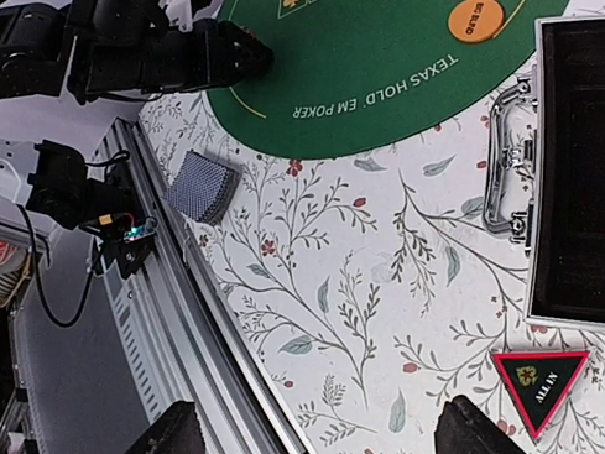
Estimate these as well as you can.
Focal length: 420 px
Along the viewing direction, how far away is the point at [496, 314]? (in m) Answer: 0.243 m from the camera.
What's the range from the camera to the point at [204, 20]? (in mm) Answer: It's about 352 mm away.
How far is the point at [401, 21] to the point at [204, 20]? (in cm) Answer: I get 18.2 cm.
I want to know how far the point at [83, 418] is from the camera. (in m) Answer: Around 0.503 m.
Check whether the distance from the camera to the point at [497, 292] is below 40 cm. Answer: yes
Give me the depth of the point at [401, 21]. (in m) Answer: Close to 0.348 m.
